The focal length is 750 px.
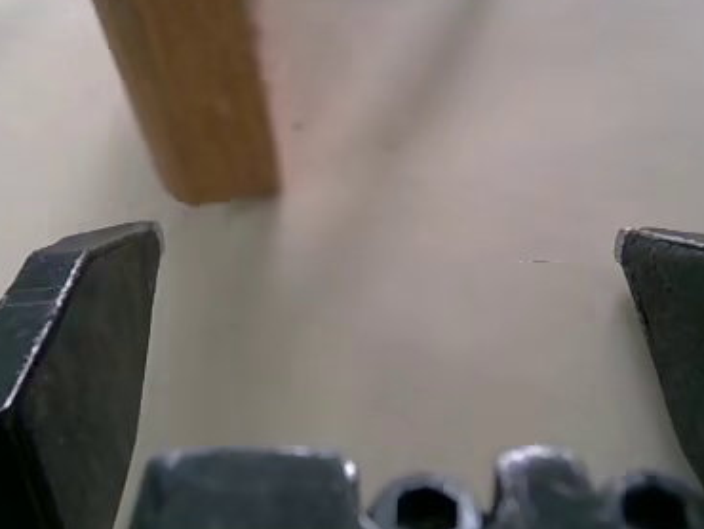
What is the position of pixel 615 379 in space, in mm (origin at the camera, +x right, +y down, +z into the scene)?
(35, 15, 101)

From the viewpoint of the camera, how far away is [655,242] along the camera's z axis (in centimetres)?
9.2

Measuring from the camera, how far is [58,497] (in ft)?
0.208

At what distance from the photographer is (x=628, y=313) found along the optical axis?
10.5cm

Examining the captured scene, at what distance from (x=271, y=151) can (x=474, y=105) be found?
1.54 inches

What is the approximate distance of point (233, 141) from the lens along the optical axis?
0.437 feet

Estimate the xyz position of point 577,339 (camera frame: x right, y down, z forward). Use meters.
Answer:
(0.031, 0.010, 0.105)

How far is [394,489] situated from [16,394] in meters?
0.031

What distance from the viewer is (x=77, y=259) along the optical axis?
0.076m

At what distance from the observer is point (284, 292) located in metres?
0.128

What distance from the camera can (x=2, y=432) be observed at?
58mm

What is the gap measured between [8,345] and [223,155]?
0.075 metres

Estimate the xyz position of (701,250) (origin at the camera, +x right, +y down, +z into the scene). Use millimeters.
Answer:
(38, -2, 83)

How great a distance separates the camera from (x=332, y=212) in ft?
0.446

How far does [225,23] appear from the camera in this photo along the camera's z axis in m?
0.120

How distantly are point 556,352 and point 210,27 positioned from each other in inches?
2.89
